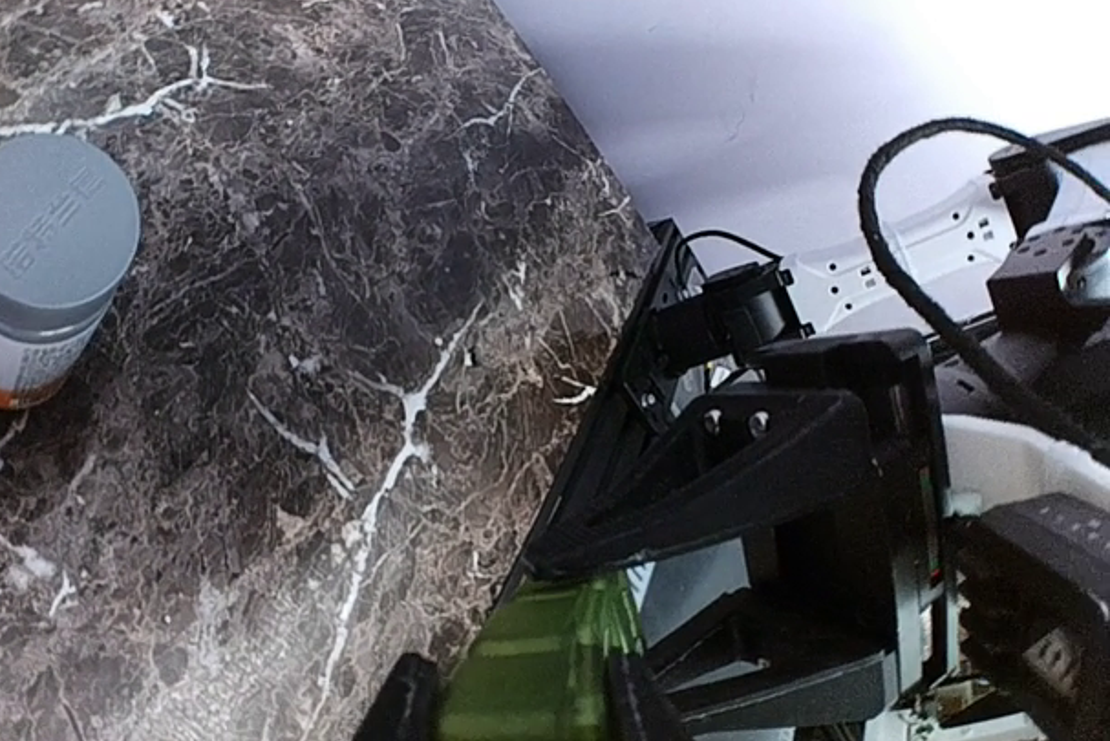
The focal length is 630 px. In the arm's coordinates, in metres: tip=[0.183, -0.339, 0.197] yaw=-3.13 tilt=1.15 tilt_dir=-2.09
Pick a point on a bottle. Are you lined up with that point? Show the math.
Bottle: at (46, 235)
Going straight down, the gripper lands at: (524, 680)
Error right in the picture ≈ -0.087 m
Error up in the picture ≈ 0.089 m
Picture right, in the arm's axes = (cos(yaw), sin(yaw)) = (cos(-3.13), sin(-3.13)) = (-1.000, -0.012)
Picture up, in the arm's axes = (-sin(yaw), cos(yaw)) = (0.012, -1.000)
Move = error right * picture right + error up * picture up = -0.087 * (-1.000, -0.012) + 0.089 * (0.012, -1.000) = (0.088, -0.088) m
New position = tip + move = (0.183, -0.339) + (0.088, -0.088) = (0.271, -0.427) m
Distance to move = sqrt(0.088^2 + (-0.088)^2) = 0.124 m
Lined up (within 0.02 m)? 0.124 >= 0.02, so no
